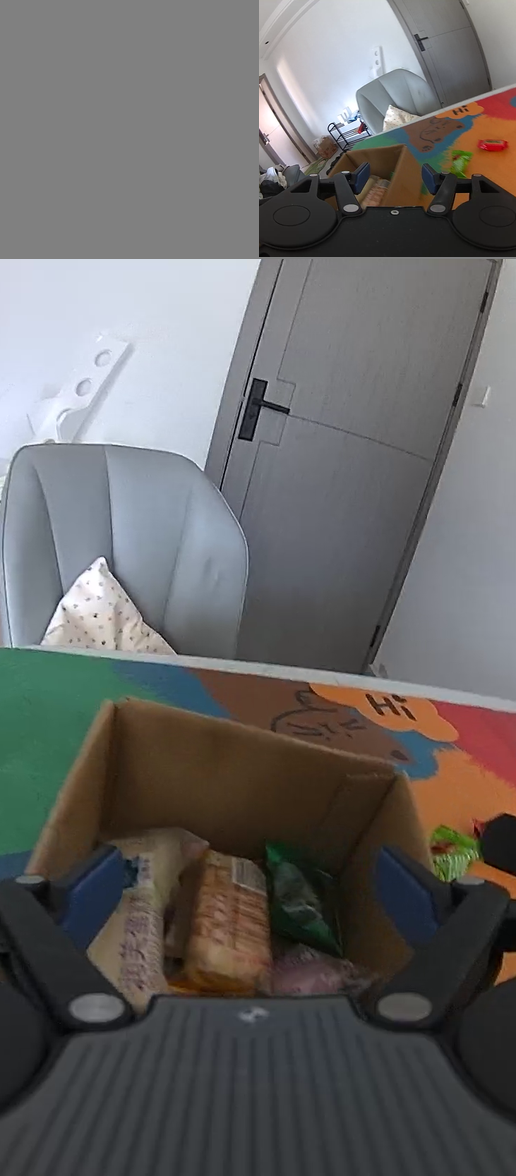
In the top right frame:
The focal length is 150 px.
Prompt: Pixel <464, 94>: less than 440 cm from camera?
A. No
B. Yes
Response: B

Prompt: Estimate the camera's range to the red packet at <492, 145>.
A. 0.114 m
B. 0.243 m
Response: B

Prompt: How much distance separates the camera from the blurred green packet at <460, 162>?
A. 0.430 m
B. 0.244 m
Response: B

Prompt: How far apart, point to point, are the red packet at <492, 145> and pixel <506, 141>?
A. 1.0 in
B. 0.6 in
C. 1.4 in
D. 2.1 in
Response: C

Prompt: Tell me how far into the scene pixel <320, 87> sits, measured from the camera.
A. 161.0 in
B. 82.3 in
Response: B

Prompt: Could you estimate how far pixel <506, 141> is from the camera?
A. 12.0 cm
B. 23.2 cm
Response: B

